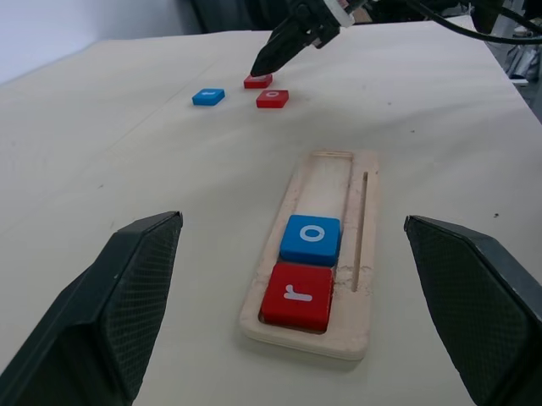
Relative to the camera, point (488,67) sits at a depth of 39 cm.
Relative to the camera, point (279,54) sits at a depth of 37 cm.
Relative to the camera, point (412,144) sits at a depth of 28 cm.
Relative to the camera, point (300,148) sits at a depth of 29 cm.
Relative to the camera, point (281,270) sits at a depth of 17 cm.
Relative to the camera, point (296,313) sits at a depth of 15 cm.
